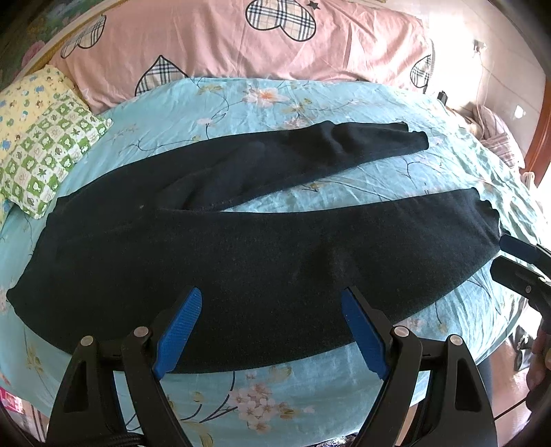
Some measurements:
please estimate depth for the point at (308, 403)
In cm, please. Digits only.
12.1
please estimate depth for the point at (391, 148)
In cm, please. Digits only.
28.1
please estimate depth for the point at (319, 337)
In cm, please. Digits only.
14.3
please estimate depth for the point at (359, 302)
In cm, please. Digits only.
9.4
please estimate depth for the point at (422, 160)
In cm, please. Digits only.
27.8
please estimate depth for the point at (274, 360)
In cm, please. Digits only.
13.8
